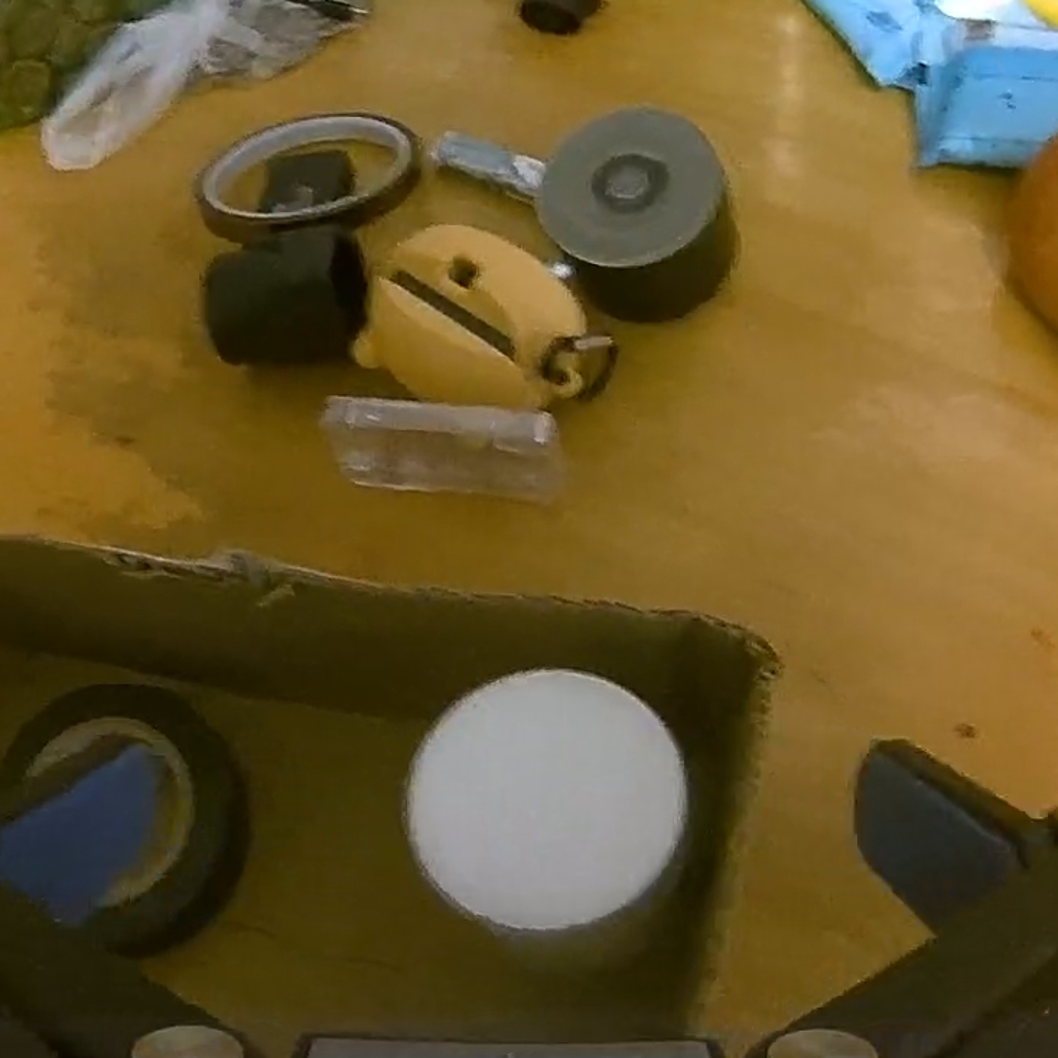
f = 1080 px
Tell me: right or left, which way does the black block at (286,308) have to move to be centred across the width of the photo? Right.
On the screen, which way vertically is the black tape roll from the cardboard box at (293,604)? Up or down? Down.
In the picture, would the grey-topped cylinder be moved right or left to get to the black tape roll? Left.
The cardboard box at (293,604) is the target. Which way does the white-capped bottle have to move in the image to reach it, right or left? Left.
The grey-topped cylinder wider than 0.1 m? No.
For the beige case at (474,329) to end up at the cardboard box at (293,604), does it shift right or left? Left.
